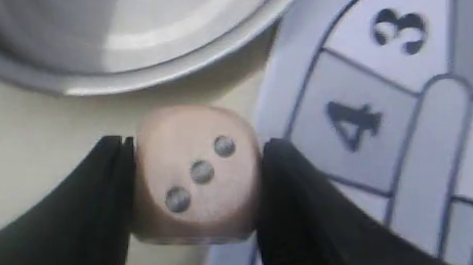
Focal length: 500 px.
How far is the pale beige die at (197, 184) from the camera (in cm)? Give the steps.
Actual size ~ 2.9 cm
Edges: (195, 242), (200, 107)
Apparent size = sqrt((200 - 195)**2 + (242 - 107)**2) = 135 px
Distance = focal length * actual size / apparent size = 500 * 2.9 / 135 = 10.7 cm
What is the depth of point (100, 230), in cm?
8.5
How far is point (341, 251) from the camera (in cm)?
7.1
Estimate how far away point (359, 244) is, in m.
0.073
